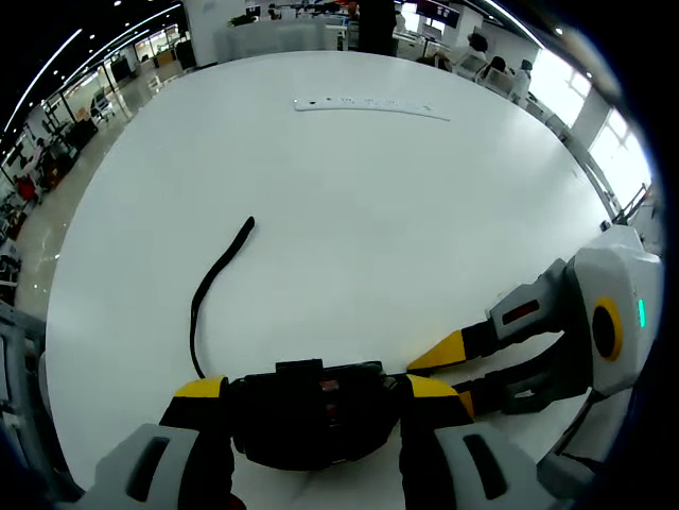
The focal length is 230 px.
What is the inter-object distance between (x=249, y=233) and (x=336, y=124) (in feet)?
0.685

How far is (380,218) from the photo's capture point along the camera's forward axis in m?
0.206

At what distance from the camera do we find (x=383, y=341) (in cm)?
16.2

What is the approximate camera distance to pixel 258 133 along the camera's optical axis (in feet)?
0.860

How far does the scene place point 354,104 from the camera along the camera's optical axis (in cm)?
30.6

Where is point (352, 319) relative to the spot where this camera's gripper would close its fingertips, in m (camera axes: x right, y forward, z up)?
(0.018, 0.053, 0.021)

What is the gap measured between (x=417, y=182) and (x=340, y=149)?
101 mm

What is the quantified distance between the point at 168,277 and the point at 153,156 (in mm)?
247

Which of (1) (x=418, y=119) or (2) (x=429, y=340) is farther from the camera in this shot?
(1) (x=418, y=119)

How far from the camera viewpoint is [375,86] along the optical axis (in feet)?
1.172

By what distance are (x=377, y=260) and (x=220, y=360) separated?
0.153m

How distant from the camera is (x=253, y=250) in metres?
0.189

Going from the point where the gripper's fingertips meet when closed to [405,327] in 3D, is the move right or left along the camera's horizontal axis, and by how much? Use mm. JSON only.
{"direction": "right", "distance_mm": 61}

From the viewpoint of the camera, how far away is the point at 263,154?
0.241m

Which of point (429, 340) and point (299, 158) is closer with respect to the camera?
point (429, 340)

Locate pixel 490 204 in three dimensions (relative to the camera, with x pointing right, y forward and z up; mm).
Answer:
(219, 228, 86)

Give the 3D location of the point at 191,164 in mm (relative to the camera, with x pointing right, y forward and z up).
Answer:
(-178, 238, 141)

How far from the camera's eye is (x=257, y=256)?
187 millimetres

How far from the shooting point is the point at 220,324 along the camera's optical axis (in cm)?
16.3

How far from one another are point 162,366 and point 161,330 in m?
0.032

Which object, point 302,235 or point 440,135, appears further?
point 440,135

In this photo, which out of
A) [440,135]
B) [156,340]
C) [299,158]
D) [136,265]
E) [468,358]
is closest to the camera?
[468,358]

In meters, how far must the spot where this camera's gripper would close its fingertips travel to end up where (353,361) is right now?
0.045

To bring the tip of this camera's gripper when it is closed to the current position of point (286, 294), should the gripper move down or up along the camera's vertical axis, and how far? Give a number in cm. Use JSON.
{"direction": "up", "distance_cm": 3.9}

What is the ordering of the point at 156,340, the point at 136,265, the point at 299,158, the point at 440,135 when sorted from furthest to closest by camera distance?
the point at 440,135, the point at 299,158, the point at 136,265, the point at 156,340

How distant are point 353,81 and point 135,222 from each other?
1.623 ft

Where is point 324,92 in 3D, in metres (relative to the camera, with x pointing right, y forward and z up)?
(-0.001, 0.325, 0.330)
